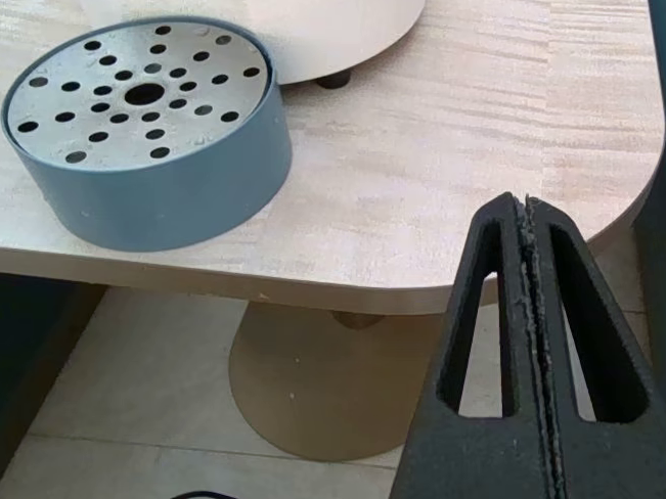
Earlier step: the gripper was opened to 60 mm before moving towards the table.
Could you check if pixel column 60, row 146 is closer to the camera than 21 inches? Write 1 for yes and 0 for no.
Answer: 1
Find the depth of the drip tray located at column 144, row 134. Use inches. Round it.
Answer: 12
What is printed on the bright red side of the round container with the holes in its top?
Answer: Its side is blue-grey, not red, with no print visible.
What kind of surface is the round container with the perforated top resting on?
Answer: It is resting on a pale, wood-grain tabletop with a rounded corner.
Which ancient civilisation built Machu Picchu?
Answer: The Inca
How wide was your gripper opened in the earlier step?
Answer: 60 mm
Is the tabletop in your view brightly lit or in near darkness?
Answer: Brightly lit
